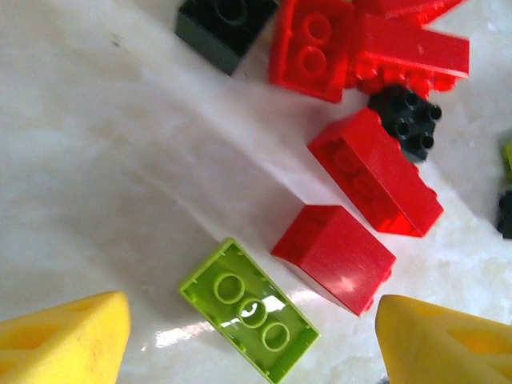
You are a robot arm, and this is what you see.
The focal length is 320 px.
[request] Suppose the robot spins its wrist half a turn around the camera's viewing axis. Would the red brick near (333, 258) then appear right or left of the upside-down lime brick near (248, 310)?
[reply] left
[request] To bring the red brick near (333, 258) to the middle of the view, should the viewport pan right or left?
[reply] right
